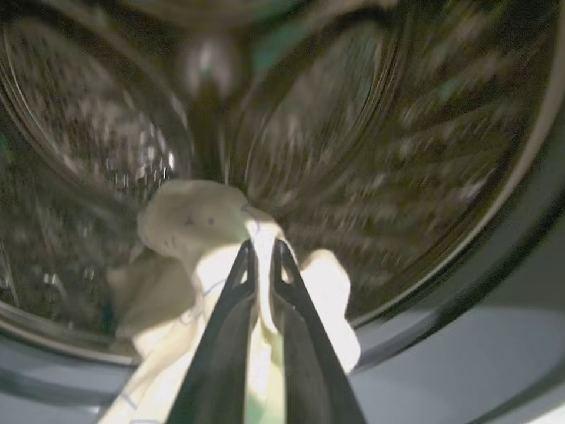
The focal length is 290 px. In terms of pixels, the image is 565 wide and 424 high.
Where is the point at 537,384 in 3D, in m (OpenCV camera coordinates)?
(0.102, 0.069, 0.116)

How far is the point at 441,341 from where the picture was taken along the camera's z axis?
0.151 m

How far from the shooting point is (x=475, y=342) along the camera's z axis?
136 millimetres

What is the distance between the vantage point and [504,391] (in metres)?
0.124

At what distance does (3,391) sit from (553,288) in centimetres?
26.6

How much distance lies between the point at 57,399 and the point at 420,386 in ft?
0.675

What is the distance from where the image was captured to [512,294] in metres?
0.124

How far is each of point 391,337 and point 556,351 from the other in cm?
7.9

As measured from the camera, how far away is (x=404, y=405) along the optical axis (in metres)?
0.153

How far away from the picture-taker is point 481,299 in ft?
0.451

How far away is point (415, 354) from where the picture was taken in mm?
159

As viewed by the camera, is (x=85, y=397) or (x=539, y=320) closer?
(x=539, y=320)

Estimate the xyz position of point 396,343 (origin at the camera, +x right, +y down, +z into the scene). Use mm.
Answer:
(65, 75, 169)

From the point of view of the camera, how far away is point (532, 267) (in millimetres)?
118
